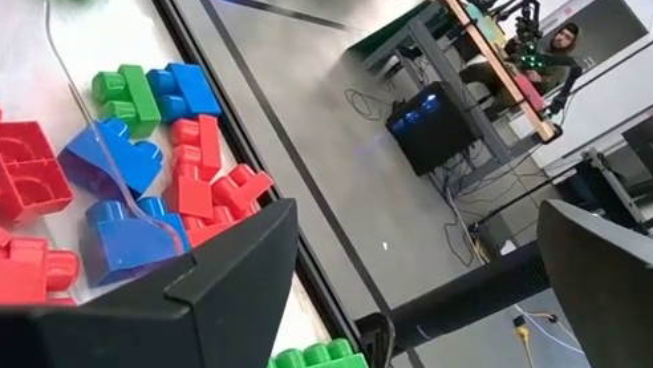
Input: wondering how long the green block near (122,92) is
Output: About 6.6 cm
Input: Work out whether the red block near (19,162) or the black frame rail near (311,274) is the more distant one.
Output: The black frame rail
